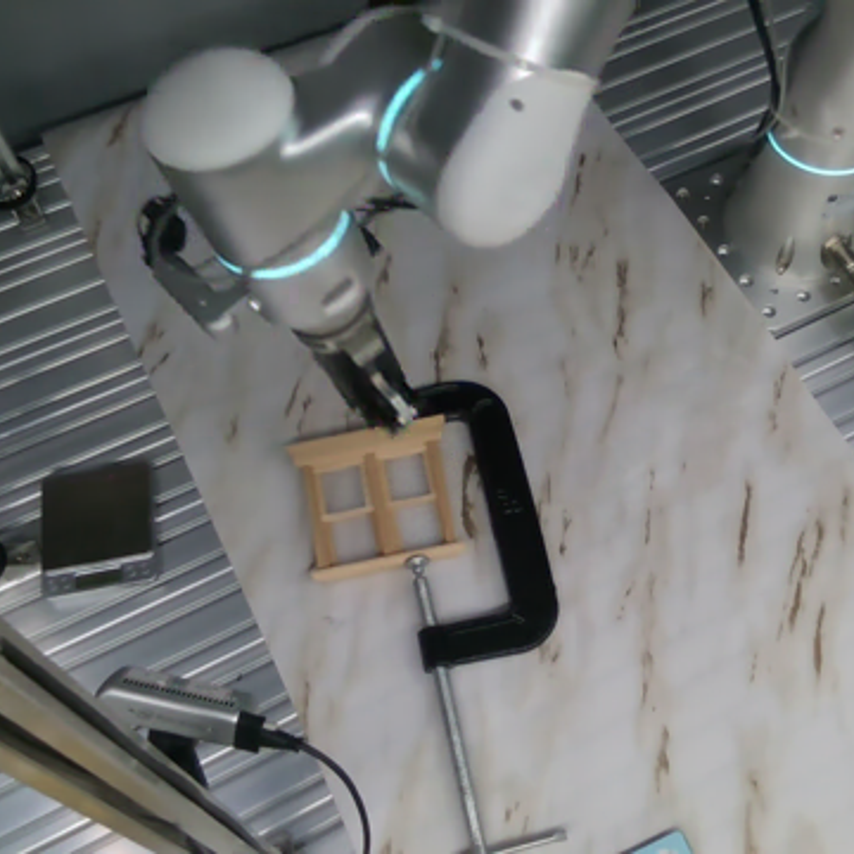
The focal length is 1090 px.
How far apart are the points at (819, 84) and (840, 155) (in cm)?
8.6
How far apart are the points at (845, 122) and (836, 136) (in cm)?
2.0
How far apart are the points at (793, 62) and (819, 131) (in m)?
0.07
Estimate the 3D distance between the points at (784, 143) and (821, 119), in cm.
6.0
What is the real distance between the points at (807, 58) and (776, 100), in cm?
7.4
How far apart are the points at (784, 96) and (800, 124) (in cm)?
3.2
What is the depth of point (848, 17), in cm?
92.1
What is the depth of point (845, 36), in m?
0.94
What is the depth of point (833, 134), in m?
1.03
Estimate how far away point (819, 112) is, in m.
1.01
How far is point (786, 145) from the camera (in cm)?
107.4
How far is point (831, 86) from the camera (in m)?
0.99
